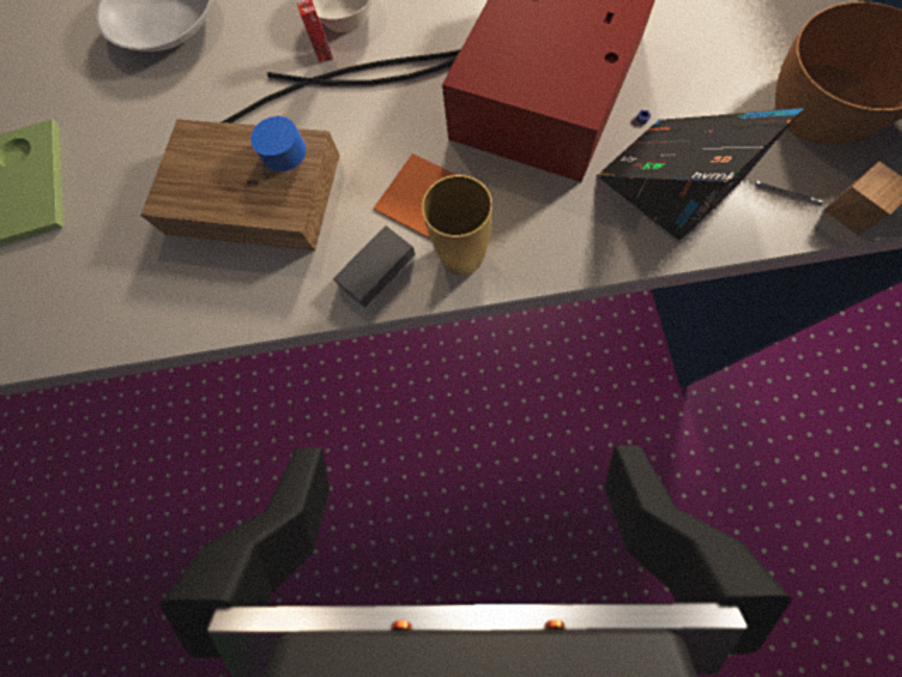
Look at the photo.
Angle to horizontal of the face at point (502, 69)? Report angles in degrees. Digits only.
0
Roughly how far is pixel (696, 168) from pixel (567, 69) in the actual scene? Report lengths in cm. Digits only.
15
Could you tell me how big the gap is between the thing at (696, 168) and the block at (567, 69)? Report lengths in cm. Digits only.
1
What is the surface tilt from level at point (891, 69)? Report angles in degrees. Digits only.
73
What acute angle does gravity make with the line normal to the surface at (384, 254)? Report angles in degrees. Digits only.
0
